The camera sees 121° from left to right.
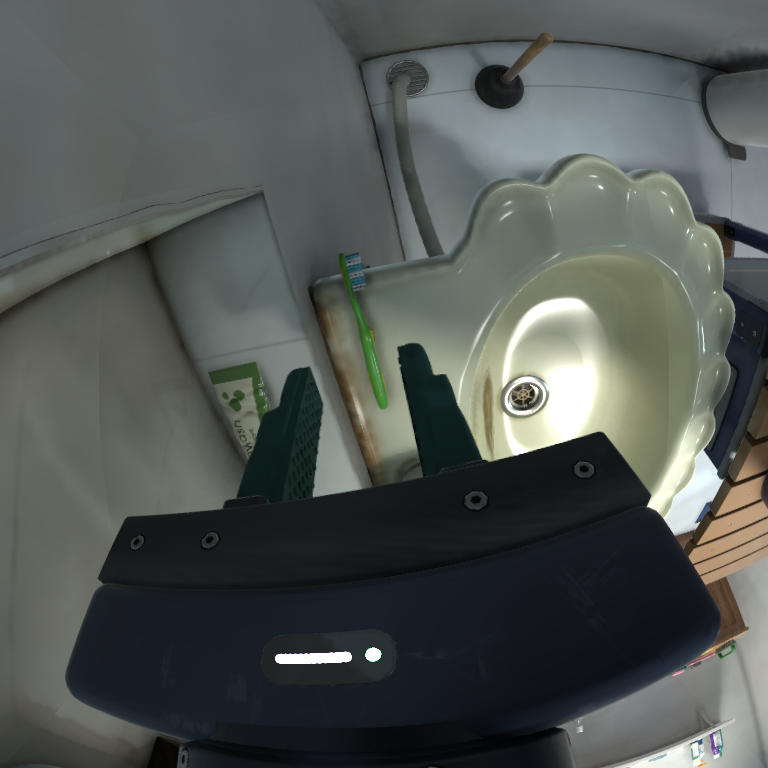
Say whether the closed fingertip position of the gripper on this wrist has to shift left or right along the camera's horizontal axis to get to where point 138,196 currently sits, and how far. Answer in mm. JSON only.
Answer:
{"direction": "left", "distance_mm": 75}

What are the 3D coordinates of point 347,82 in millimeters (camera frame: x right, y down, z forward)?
(-69, -572, 521)

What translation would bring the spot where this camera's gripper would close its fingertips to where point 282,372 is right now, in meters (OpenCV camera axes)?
(-0.064, -0.005, 0.110)

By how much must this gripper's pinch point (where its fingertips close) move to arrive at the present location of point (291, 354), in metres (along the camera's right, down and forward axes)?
(-0.055, -0.018, 0.101)

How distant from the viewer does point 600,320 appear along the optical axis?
36.0 centimetres

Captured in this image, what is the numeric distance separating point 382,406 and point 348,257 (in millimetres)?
121

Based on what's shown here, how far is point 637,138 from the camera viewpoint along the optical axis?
2.334 ft

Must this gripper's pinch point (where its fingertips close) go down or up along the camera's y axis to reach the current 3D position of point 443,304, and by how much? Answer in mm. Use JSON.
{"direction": "up", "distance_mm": 53}

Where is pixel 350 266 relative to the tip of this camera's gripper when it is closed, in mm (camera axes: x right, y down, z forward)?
(-12, -76, 85)

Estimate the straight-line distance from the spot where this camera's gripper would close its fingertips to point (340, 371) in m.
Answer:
0.136

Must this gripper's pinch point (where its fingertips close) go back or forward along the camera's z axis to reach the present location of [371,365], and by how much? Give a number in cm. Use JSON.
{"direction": "forward", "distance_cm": 11.9}

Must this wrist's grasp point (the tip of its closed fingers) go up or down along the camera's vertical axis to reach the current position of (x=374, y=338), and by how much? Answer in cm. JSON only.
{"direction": "up", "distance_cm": 3.0}

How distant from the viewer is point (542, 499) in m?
0.055

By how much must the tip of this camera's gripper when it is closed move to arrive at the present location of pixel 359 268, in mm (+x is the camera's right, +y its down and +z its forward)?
(-6, -74, 83)

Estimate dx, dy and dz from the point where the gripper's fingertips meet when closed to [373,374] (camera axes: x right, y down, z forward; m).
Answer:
(0.003, -0.004, 0.123)

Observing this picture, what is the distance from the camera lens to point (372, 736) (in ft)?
0.085

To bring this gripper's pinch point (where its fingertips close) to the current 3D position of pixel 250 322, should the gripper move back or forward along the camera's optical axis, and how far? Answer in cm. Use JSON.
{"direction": "forward", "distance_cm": 9.0}

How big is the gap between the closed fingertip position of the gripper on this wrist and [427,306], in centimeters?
12.2
